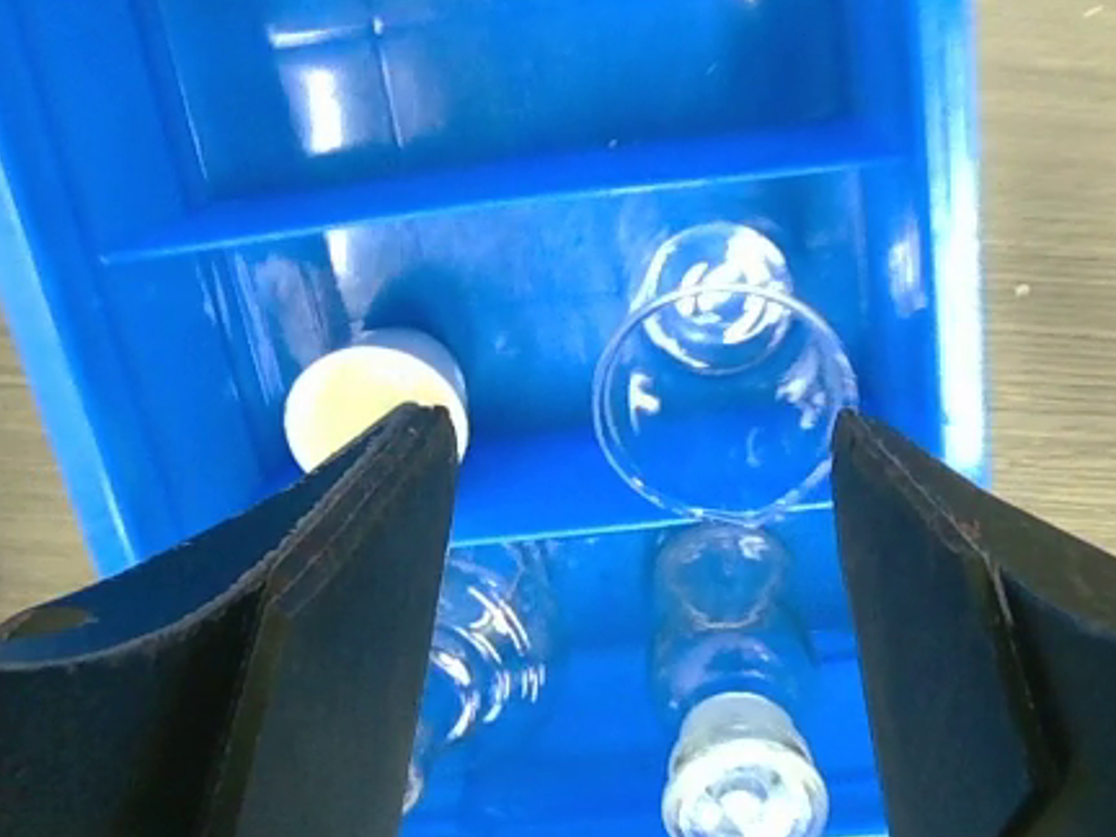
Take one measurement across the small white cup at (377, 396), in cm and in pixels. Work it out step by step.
Real span: about 4.5 cm
Edges: (285, 406), (462, 388)
Span in the image = sqrt((462 - 285)^2 + (406 - 388)^2) = 178 px
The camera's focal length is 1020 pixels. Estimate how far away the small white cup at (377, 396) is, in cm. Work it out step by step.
Depth = focal length * real span / span in the image = 1020 * 4.5 / 178 = 25.8 cm
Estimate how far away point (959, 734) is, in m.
0.090
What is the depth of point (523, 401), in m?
0.300
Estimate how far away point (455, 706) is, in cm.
26.1
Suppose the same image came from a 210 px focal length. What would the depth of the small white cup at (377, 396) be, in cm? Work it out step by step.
Depth = focal length * real span / span in the image = 210 * 4.5 / 178 = 5.3 cm
